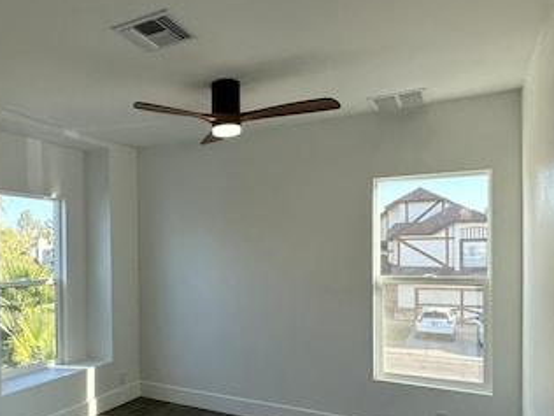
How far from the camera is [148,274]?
4.70m

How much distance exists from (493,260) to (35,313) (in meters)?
3.58

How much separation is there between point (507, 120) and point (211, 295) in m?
2.62

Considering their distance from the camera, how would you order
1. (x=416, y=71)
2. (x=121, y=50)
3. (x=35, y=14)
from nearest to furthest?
(x=35, y=14)
(x=121, y=50)
(x=416, y=71)

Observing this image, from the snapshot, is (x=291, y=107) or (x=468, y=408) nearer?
(x=291, y=107)

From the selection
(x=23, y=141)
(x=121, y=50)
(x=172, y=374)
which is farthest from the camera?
(x=172, y=374)

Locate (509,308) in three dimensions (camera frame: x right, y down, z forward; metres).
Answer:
(1.49, 0.70, 3.61)

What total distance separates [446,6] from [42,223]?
3.37 metres

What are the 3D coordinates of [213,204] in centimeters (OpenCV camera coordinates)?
(-63, -2, 450)

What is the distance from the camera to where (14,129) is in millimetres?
3580

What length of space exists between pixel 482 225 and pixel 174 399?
119 inches

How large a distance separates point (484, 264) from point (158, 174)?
9.40 ft

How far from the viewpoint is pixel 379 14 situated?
2.42 m

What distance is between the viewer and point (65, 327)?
4.13 metres

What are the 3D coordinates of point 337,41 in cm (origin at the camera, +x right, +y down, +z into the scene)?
(26, -83, 266)

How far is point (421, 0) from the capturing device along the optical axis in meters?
2.33

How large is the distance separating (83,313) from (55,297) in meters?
0.37

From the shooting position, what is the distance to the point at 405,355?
3.91m

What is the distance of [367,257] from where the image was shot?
3959 millimetres

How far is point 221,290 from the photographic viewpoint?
441 centimetres

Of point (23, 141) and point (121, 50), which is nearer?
point (121, 50)

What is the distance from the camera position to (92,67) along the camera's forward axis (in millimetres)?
2680

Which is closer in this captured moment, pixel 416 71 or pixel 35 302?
pixel 416 71
